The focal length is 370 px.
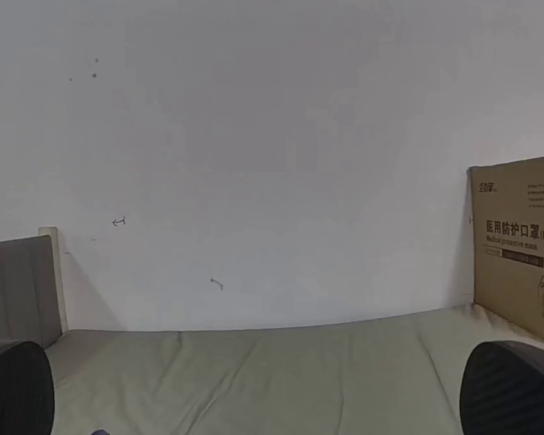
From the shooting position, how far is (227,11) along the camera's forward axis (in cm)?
119.3

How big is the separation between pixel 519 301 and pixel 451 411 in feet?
1.783

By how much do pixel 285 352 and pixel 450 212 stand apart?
29.74 inches

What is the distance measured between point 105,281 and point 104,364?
0.375 m

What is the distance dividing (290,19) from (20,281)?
127.1 centimetres

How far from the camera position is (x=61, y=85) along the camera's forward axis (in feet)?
3.915

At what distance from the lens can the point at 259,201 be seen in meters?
1.227

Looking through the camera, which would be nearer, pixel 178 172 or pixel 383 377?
pixel 383 377

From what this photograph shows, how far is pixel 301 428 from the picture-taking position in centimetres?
62.7

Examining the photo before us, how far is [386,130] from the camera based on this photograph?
4.014 feet

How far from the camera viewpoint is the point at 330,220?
123.4 cm

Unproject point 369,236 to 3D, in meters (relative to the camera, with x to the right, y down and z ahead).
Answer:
(0.335, 0.068, 1.239)

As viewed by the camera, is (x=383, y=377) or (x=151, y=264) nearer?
(x=383, y=377)

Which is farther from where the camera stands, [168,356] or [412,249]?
[412,249]

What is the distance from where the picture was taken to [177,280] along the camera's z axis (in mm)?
1232

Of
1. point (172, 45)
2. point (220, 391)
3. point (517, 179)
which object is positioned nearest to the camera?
point (220, 391)

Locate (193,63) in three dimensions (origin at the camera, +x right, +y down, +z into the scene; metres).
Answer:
(-0.276, -0.538, 1.201)

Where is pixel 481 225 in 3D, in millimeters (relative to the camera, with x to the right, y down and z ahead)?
(741, 46, 1182)

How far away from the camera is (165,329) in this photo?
1238 millimetres

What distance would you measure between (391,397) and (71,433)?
0.646 metres

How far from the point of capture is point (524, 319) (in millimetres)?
918

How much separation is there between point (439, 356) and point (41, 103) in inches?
62.05

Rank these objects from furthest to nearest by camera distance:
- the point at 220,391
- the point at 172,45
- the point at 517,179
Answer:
the point at 172,45 > the point at 517,179 > the point at 220,391
